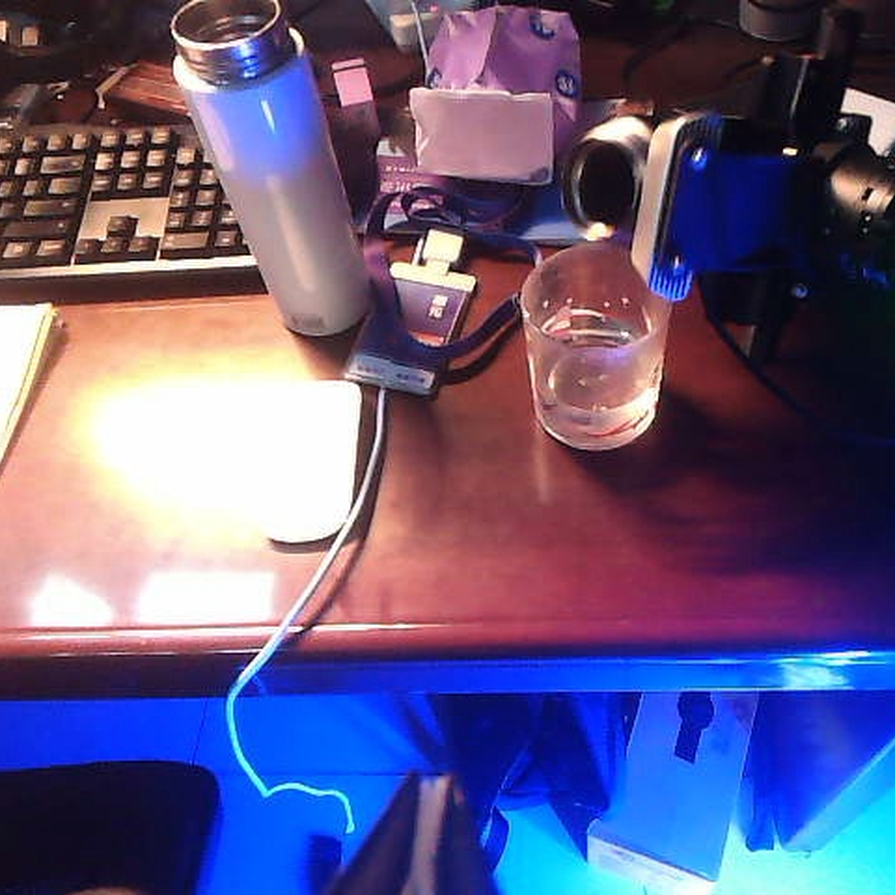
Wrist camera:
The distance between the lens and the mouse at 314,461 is 19.4 inches.
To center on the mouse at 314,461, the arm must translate left.
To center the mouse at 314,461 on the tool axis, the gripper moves 4.4 inches left and 6.5 inches down.
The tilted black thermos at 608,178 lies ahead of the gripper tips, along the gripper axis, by 13.5 inches.
